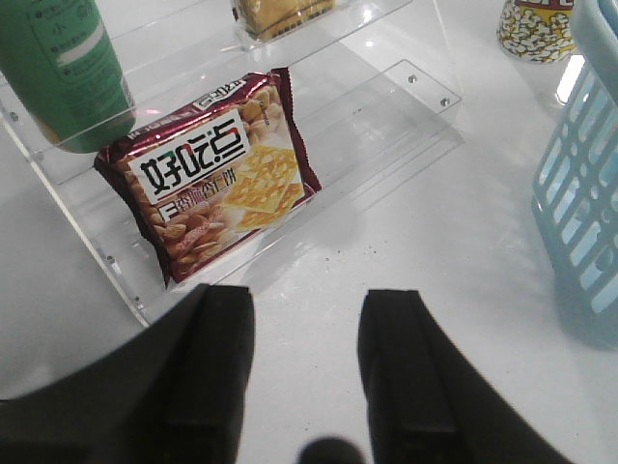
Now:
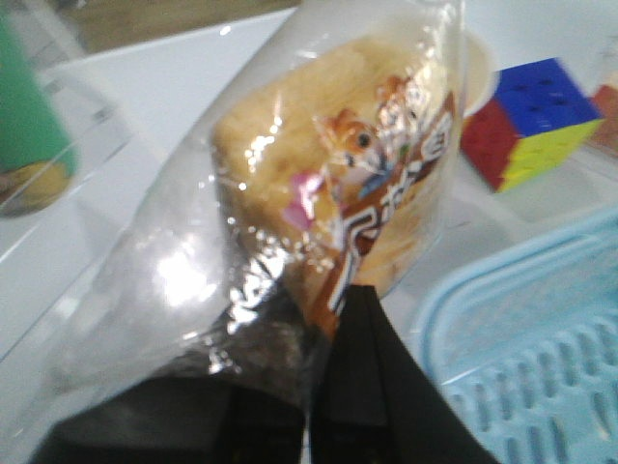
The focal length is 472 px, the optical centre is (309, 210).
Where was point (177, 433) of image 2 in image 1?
on the gripper
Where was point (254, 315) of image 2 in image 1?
out of view
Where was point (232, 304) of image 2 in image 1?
out of view
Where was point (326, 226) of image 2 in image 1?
out of view
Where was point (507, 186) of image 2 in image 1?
out of view
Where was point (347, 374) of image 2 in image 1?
on the gripper
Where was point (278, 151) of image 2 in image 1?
out of view
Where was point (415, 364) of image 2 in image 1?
on the gripper
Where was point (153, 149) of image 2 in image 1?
out of view
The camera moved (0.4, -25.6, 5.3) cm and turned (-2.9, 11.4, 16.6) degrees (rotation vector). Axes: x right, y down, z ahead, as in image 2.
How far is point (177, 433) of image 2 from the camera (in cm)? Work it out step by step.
Match in image 1: it moves with the camera, so can't triangulate
Depth by eye ≈ 6.2 cm
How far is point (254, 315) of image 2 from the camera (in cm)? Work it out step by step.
Match in image 1: out of view, so can't triangulate
Depth by eye ≈ 9.1 cm
